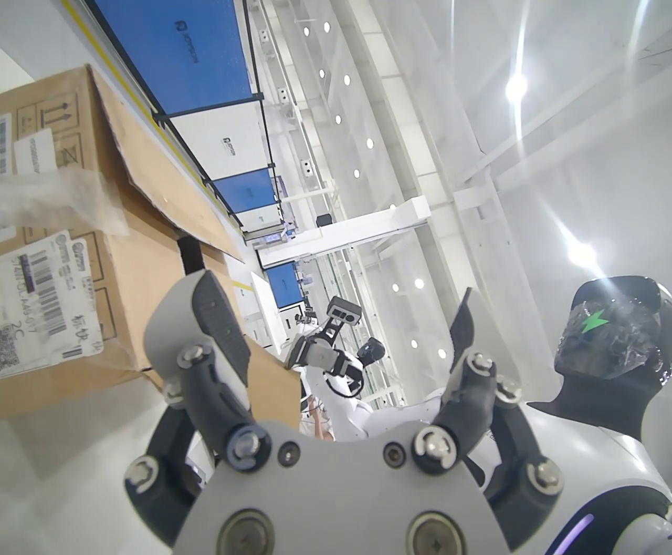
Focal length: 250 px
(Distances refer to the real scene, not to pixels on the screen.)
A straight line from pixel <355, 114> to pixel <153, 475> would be 8.06 m long.
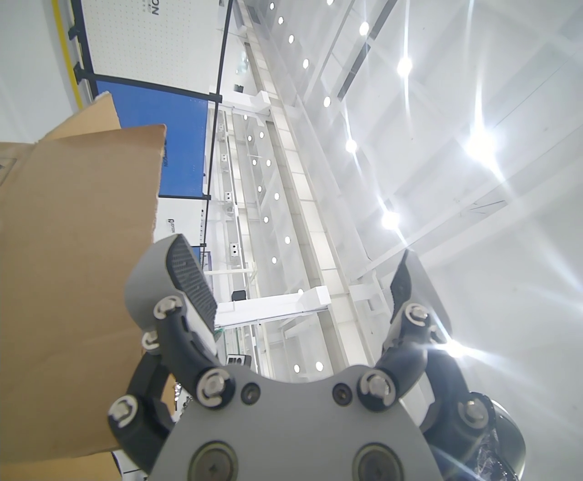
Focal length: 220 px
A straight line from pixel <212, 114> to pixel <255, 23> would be 10.75 m long.
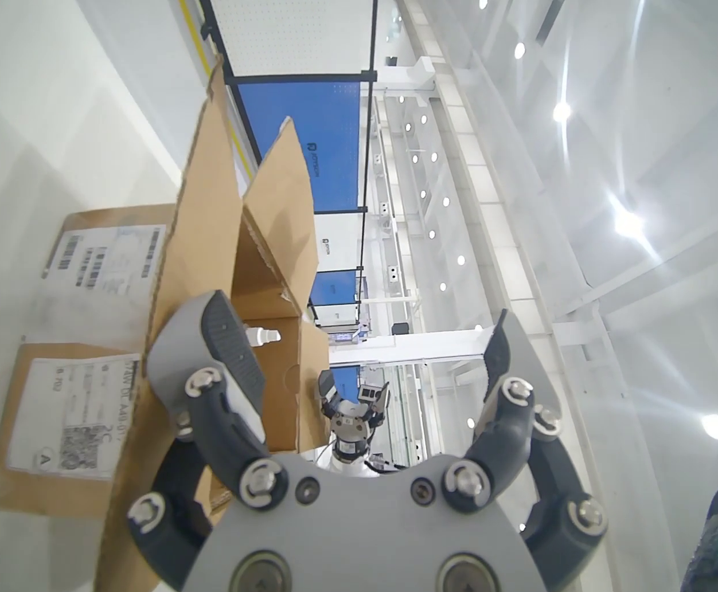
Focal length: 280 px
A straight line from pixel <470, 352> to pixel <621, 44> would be 6.01 m long.
